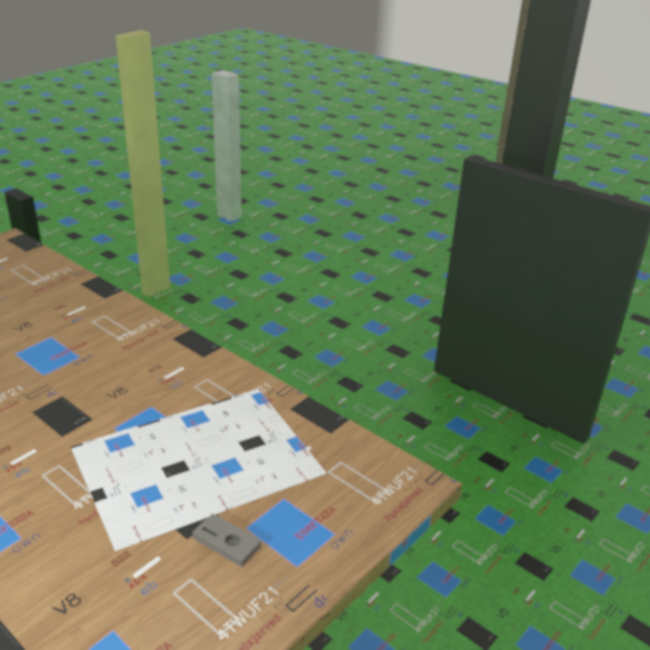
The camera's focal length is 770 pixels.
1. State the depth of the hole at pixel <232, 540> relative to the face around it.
~1 centimeter.
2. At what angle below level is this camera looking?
~33°.
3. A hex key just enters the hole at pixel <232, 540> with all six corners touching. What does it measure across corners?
~2 centimeters.
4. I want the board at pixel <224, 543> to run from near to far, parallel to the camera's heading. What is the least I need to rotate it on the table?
~59°.
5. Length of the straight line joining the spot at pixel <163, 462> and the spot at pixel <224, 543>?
~18 centimeters.
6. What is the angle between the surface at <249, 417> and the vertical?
~90°.
